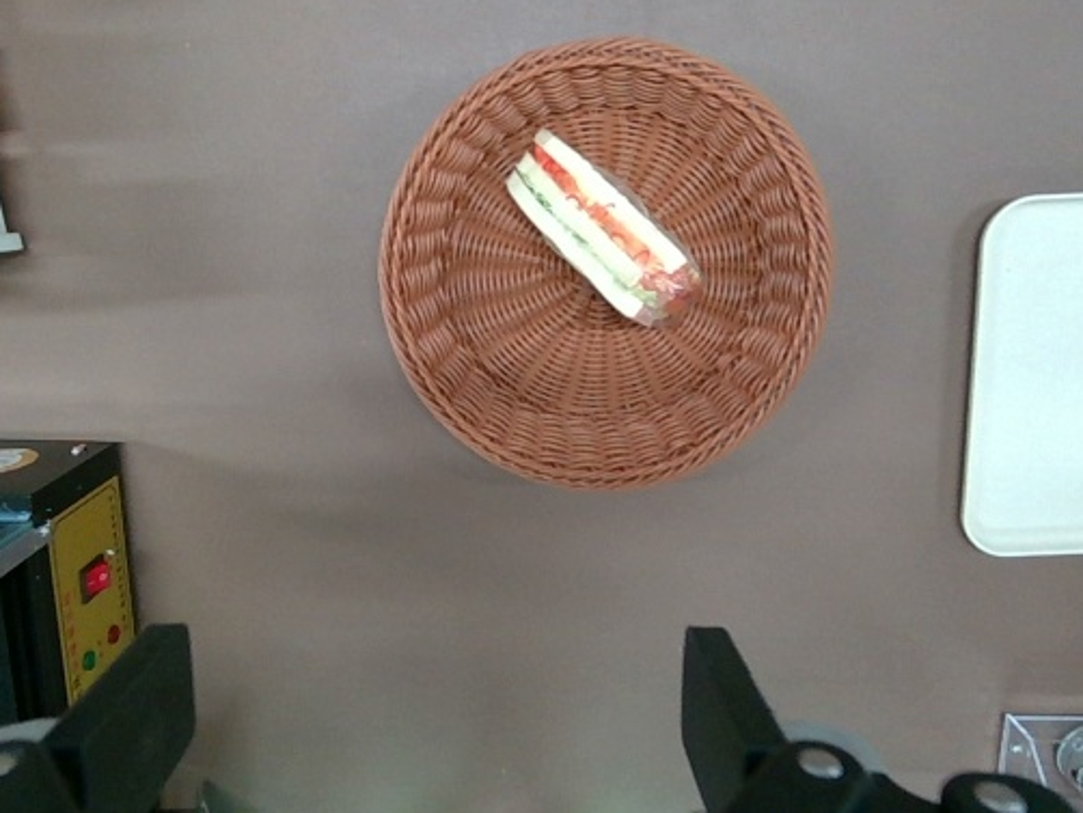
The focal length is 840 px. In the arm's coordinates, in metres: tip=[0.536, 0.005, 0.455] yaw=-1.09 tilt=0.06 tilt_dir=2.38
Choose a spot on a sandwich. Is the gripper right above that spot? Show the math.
Sandwich: at (600, 231)
Where the gripper would land: (519, 330)
Gap right in the picture ≈ 0.052 m
Gap up in the picture ≈ 0.071 m
Picture right, in the arm's axes = (cos(yaw), sin(yaw)) = (cos(-1.09), sin(-1.09)) = (0.462, -0.887)
Picture up, in the arm's axes = (-sin(yaw), cos(yaw)) = (0.887, 0.462)
Move = gap right · picture right + gap up · picture up = 0.052 · (0.462, -0.887) + 0.071 · (0.887, 0.462) = (0.087, -0.013) m
Target = tip + move = (0.536, 0.005) + (0.087, -0.013) = (0.623, -0.008) m
Distance to move = √(0.087² + (-0.013)²) = 0.088 m
Lined up (within 0.02 m)? 0.088 ≥ 0.02, so no
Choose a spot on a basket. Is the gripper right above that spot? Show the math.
Basket: at (443, 361)
Where the gripper would land: (519, 330)
Gap right in the picture ≈ -0.052 m
Gap up in the picture ≈ -0.018 m
Picture right, in the arm's axes = (cos(yaw), sin(yaw)) = (cos(-1.09), sin(-1.09)) = (0.462, -0.887)
Picture up, in the arm's axes = (-sin(yaw), cos(yaw)) = (0.887, 0.462)
Move = gap right · picture right + gap up · picture up = -0.052 · (0.462, -0.887) + (-0.018) · (0.887, 0.462) = (-0.040, 0.038) m
Target = tip + move = (0.536, 0.005) + (-0.040, 0.038) = (0.496, 0.043) m
Distance to move = √((-0.040)² + 0.038²) = 0.055 m
Lined up (within 0.02 m)? 0.055 ≥ 0.02, so no
